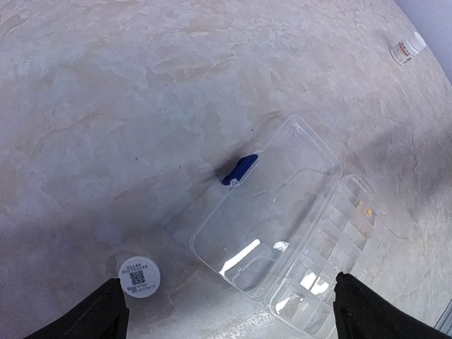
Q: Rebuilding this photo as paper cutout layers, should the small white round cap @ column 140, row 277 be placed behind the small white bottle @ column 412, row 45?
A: no
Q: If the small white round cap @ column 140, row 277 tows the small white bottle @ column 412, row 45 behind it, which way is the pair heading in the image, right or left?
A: left
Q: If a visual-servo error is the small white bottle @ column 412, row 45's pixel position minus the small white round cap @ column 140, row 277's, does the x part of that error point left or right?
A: right
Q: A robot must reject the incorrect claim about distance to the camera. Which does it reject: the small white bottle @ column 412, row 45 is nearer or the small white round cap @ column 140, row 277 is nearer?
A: the small white bottle is nearer
